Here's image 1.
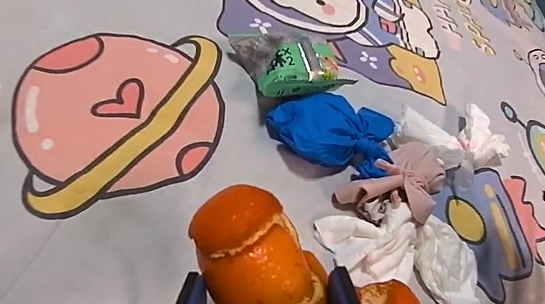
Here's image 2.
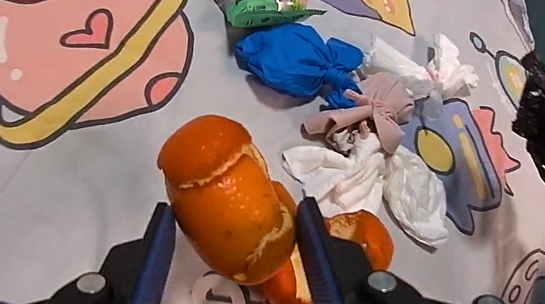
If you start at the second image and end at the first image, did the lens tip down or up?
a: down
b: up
b
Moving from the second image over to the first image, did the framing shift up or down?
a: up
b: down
a
